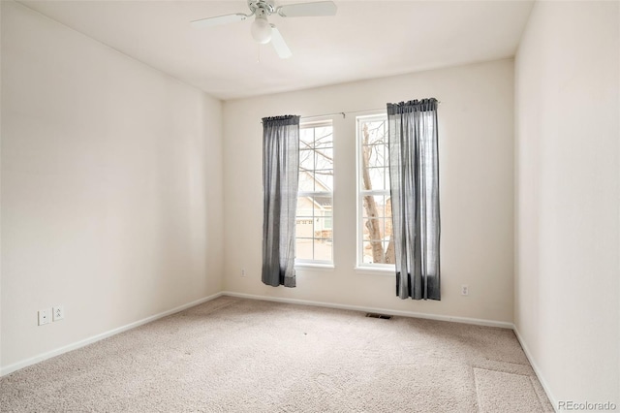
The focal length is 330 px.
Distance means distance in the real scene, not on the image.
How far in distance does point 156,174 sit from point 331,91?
2187mm

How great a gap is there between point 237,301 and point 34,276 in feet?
7.13

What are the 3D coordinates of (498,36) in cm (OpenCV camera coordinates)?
(159, -143, 277)

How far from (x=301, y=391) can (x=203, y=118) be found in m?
3.34

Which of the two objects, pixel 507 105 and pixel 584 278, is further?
pixel 507 105

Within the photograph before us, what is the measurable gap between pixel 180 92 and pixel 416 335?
358 cm

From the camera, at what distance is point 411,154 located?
3387 millimetres

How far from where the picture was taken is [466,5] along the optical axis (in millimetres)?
2371

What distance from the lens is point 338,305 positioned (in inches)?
152

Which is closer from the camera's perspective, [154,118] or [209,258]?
[154,118]

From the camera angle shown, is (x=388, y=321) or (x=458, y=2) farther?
(x=388, y=321)

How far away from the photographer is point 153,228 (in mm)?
3449

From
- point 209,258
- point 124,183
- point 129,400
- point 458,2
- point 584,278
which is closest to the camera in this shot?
point 584,278

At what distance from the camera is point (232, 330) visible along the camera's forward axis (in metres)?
3.15

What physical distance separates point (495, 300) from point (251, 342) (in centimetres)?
237

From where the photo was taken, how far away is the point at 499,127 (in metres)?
3.19

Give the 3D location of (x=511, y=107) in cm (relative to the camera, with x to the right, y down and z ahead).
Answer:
(193, -95, 316)

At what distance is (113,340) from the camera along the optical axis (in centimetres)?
288

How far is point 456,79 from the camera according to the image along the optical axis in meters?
3.36

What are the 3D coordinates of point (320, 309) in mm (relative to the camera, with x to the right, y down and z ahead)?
(117, 1191, 3795)

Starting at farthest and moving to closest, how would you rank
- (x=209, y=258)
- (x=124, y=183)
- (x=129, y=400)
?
(x=209, y=258) → (x=124, y=183) → (x=129, y=400)

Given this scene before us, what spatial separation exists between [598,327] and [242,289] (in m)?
3.71

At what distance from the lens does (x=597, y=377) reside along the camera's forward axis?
1.37 meters
